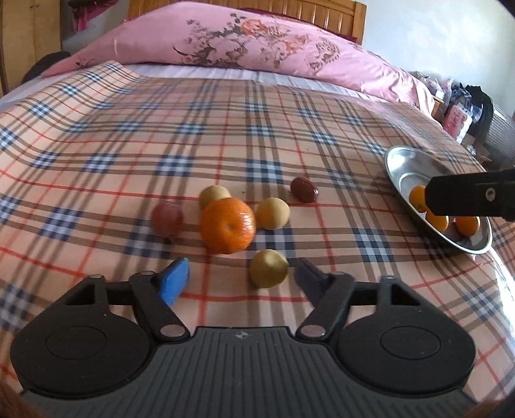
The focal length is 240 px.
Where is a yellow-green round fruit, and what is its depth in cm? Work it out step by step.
Position in the image: (269, 264)
Edge pixels: (254, 282), (282, 254)
Size in pixels = sqrt((282 - 254)**2 + (282 - 254)**2) = 40 px
Real size ~ 2.7 cm
Depth = focal length * real size / size in pixels = 240 * 2.7 / 40 = 16.2 cm
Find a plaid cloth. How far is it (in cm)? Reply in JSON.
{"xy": [109, 141], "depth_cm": 28.6}
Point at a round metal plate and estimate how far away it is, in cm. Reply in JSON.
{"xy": [410, 167], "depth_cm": 31.0}
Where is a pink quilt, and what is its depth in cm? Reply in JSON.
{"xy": [183, 32], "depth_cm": 62.0}
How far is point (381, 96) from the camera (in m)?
0.761
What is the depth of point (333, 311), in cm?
6.9
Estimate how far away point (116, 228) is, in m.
0.188
